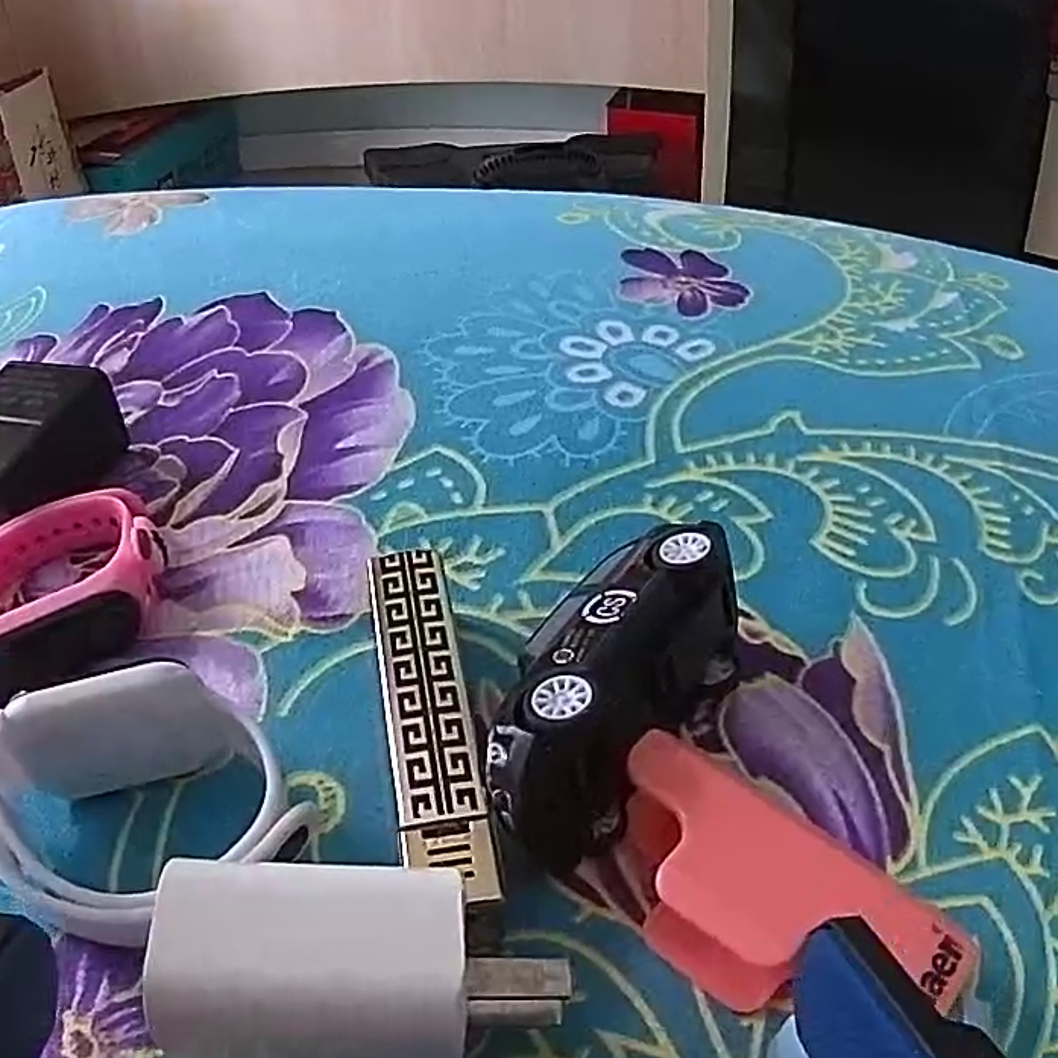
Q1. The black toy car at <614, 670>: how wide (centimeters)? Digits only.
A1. 3.1

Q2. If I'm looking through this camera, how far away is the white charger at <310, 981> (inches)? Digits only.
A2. 4.4

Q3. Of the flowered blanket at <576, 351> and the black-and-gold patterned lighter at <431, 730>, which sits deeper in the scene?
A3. flowered blanket

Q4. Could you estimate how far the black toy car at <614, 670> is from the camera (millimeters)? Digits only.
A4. 154

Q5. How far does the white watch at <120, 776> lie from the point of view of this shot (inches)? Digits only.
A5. 6.8

